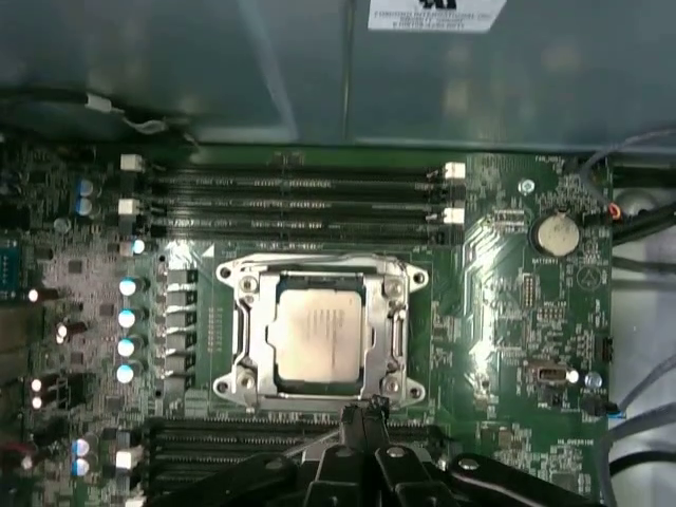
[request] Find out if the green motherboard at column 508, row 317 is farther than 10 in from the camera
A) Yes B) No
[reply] B
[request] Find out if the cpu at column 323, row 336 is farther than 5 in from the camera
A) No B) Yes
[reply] B
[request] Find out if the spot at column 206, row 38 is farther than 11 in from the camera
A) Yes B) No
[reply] B
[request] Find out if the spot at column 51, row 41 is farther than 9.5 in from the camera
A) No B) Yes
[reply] A
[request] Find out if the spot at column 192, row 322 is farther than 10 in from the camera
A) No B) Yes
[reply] A
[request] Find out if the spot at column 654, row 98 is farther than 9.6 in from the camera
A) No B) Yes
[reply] A
